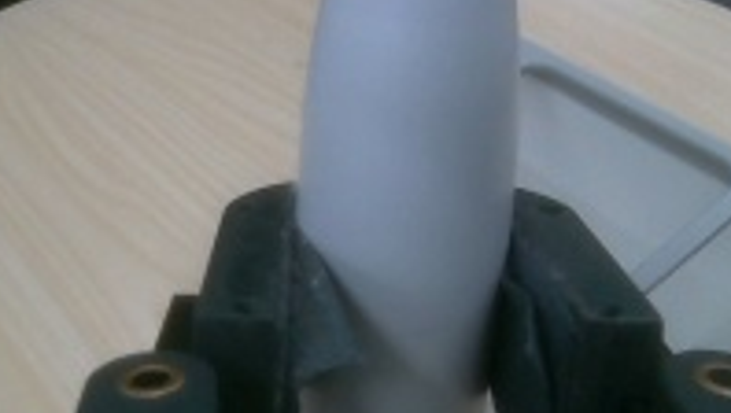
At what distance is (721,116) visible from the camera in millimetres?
390

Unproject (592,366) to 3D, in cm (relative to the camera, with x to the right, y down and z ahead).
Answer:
(2.0, 1.4, 7.3)

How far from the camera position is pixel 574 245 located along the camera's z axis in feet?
0.288

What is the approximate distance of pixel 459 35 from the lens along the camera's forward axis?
80 millimetres

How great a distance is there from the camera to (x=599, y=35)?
441 mm

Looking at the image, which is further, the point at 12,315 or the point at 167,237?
the point at 167,237

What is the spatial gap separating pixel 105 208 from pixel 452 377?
0.989 ft

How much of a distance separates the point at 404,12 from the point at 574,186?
7.72 inches

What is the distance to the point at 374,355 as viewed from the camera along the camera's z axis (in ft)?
0.291

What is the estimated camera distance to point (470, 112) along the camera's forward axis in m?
0.082

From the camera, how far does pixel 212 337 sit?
0.234 feet

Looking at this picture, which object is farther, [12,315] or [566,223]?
[12,315]

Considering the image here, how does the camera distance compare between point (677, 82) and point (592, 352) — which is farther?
point (677, 82)

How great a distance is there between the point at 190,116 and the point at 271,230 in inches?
12.96

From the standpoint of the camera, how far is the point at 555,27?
0.447 meters

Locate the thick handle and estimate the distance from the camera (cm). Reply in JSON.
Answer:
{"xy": [404, 123], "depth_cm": 8.2}

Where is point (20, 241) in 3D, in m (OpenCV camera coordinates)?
(-0.155, 0.016, 0.351)

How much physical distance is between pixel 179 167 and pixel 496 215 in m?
0.309
